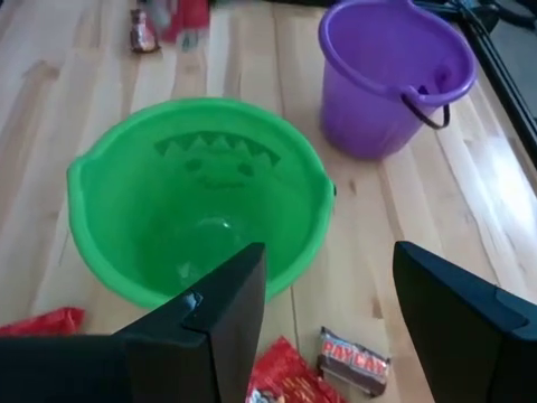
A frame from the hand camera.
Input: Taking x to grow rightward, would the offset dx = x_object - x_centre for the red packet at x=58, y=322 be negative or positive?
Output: Negative
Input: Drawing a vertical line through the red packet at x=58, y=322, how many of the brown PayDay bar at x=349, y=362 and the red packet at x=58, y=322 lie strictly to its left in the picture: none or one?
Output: None
